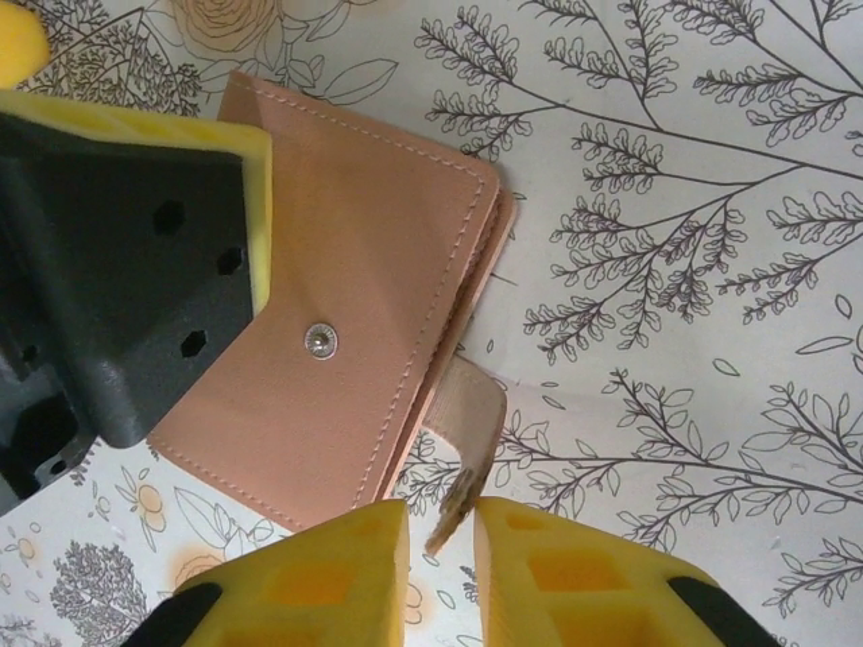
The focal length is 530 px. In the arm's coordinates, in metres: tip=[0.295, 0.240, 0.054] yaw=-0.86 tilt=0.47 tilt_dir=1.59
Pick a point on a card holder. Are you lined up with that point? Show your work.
Card holder: pixel (364, 268)
Where the gripper would land: (486, 462)
Gap right in the picture ≈ -0.030 m
Gap up in the picture ≈ 0.044 m
Picture right, in the arm's axes = (cos(yaw), sin(yaw)) = (cos(-0.86), sin(-0.86)) = (0.652, -0.758)
Picture up, in the arm's axes = (-sin(yaw), cos(yaw)) = (0.758, 0.652)
Move = gap right × picture right + gap up × picture up = -0.030 × (0.652, -0.758) + 0.044 × (0.758, 0.652) = (0.014, 0.051) m
Goal = tip + move = (0.295, 0.240) + (0.014, 0.051) = (0.309, 0.291) m
Distance to move = √(0.014² + 0.051²) = 0.053 m
Lined up (within 0.02 m)? 0.053 ≥ 0.02, so no
